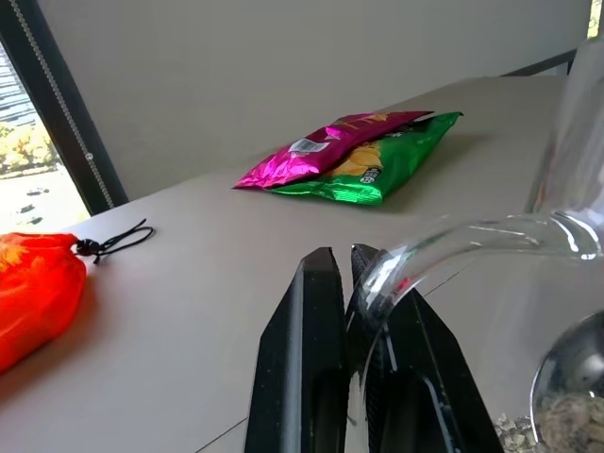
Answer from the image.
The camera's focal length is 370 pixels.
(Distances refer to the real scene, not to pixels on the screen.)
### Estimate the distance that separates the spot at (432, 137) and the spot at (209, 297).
Estimated: 266 millimetres.

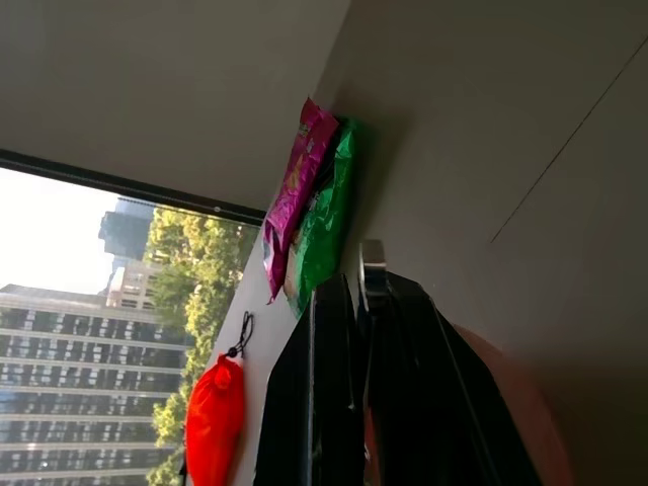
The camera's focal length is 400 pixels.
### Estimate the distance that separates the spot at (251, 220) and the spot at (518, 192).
Estimated: 608 millimetres.

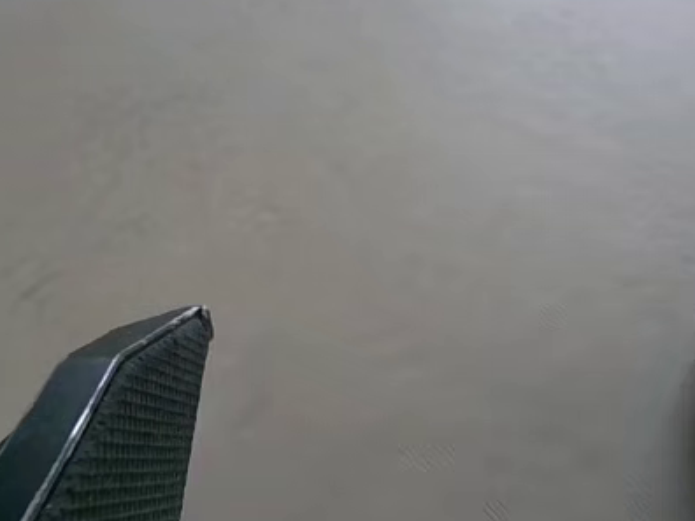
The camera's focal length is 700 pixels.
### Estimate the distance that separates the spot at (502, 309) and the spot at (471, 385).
Estimated: 14 millimetres.

